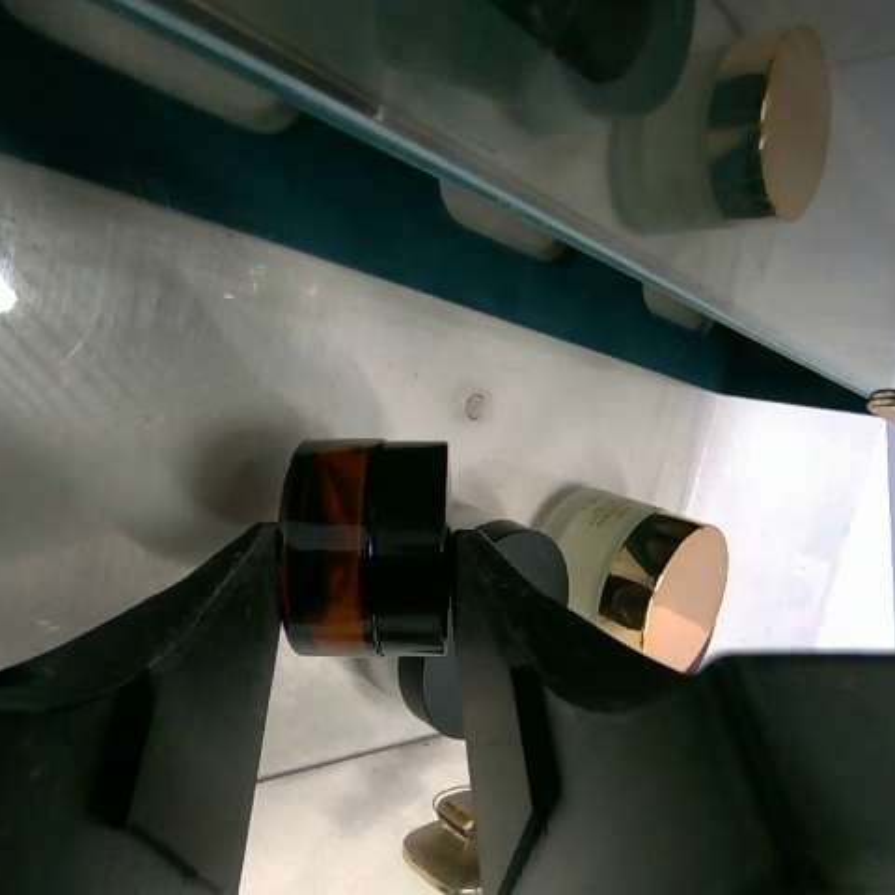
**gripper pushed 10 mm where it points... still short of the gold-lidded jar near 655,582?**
Yes.

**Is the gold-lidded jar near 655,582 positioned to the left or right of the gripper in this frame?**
right

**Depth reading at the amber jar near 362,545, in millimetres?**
134

